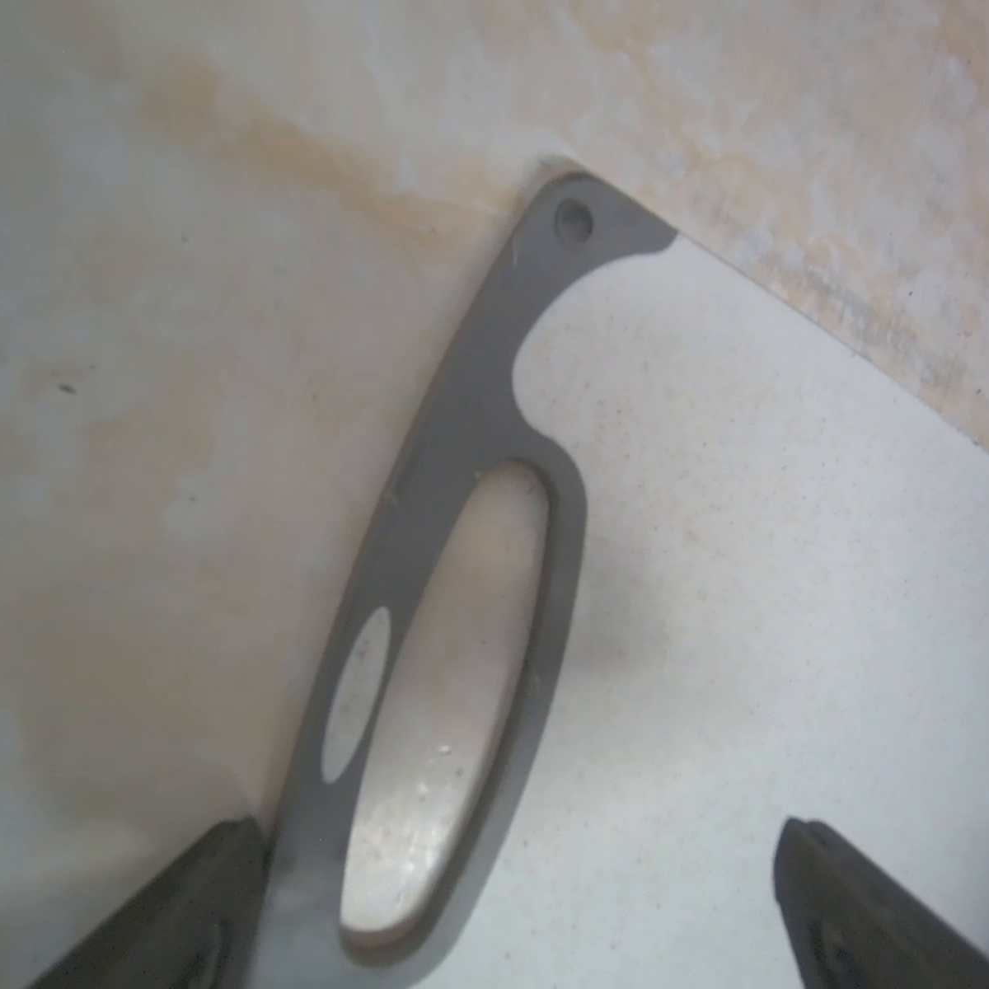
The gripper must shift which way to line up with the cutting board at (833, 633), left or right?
right
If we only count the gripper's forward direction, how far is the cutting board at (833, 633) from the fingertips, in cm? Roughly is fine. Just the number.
5
